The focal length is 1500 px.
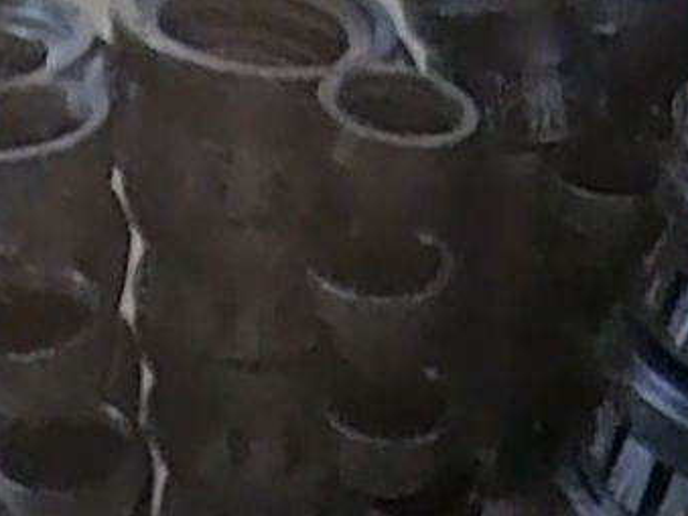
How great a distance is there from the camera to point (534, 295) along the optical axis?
33.85 inches

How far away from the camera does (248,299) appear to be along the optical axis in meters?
0.787

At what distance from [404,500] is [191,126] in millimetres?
242

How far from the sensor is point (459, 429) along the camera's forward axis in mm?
868

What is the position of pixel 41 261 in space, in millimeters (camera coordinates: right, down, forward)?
(-142, 2, 708)

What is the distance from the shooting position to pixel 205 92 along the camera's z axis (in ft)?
2.436

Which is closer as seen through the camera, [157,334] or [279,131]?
[279,131]

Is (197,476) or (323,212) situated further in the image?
(197,476)

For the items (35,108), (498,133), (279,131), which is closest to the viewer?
(35,108)

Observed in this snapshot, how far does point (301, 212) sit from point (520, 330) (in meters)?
0.202

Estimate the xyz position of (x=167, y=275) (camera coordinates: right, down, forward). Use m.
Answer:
(-0.095, 0.009, 0.810)

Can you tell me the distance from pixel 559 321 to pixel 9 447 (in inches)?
12.71

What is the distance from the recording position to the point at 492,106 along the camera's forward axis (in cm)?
82.7

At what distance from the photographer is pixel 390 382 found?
0.806 meters

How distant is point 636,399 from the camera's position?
0.696 meters

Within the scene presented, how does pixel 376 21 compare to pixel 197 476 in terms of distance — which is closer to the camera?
pixel 376 21

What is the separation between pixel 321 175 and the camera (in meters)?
0.741

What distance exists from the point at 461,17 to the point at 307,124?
0.407 ft

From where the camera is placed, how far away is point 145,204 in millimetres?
787

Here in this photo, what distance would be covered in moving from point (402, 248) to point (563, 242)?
10.3cm

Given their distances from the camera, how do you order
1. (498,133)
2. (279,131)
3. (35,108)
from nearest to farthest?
(35,108), (279,131), (498,133)

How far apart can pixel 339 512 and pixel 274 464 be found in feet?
0.283

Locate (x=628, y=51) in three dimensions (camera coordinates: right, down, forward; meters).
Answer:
(0.140, -0.101, 0.745)
